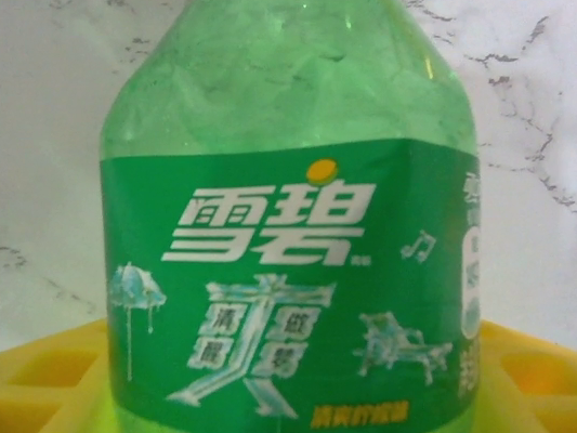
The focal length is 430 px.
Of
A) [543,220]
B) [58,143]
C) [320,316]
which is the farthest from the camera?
[543,220]

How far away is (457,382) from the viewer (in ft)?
0.20

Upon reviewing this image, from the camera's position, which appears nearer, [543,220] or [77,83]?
[77,83]

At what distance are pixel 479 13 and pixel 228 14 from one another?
0.09 meters

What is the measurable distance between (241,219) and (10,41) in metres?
0.08

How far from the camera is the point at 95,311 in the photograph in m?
0.10

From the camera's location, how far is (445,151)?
6.1cm

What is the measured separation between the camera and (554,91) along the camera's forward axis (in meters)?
0.12

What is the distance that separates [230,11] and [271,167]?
31mm

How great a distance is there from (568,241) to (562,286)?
1.3 cm

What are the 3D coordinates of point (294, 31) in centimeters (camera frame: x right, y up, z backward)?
(0.1, 2.9, -6.5)

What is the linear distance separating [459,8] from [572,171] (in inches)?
2.31

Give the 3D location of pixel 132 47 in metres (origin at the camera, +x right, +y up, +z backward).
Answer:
(-0.039, 0.042, -0.103)

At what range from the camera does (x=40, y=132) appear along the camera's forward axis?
10.0cm

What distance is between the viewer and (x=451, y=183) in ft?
0.20

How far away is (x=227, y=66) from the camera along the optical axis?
0.206 ft

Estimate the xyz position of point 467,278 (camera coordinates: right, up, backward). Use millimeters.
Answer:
(27, -9, -65)

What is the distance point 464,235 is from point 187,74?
0.05m

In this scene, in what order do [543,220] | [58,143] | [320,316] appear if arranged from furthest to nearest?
[543,220] > [58,143] > [320,316]

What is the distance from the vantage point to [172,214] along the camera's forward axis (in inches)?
2.32

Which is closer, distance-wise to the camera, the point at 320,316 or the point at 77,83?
the point at 320,316

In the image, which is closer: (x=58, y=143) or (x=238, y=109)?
(x=238, y=109)

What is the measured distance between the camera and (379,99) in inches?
2.38
